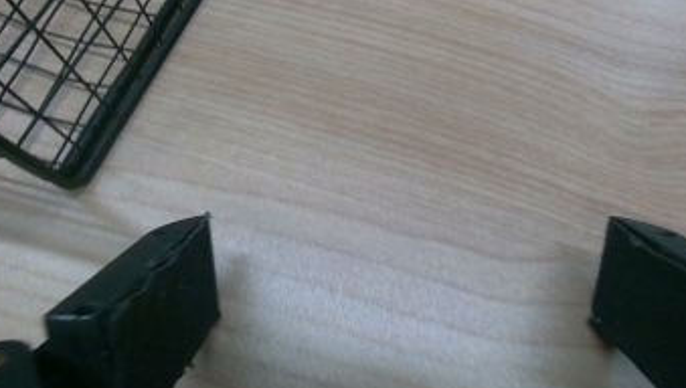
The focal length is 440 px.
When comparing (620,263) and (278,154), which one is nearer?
(620,263)

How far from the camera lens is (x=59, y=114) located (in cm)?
12.3

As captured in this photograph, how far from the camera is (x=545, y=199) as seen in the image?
0.106 m

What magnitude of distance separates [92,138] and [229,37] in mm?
47

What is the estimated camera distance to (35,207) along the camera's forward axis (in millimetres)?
113

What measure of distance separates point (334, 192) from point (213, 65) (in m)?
0.053

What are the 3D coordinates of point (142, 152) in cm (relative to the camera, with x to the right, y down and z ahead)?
(-5.2, -1.1, 11.8)

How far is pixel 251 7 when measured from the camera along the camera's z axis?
0.447 feet

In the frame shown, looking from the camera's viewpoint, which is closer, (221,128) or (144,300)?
(144,300)

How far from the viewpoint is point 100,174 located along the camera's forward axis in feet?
0.380

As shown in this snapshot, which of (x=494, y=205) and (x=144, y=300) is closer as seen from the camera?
(x=144, y=300)

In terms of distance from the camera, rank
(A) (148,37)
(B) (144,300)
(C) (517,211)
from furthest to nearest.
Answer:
1. (A) (148,37)
2. (C) (517,211)
3. (B) (144,300)

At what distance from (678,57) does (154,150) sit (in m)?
0.147

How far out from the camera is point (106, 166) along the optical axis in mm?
117

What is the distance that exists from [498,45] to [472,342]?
0.083 meters

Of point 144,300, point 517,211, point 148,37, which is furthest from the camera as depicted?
point 148,37

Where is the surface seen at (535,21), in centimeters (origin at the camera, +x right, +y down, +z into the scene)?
(5.7, -5.1, 12.8)

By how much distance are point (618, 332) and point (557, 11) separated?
96mm

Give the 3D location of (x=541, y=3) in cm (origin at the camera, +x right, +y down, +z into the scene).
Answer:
(6.0, -5.8, 13.1)

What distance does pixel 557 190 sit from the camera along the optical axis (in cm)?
10.6

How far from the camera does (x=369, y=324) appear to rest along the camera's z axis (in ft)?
0.317

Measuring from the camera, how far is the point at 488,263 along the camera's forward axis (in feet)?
0.329
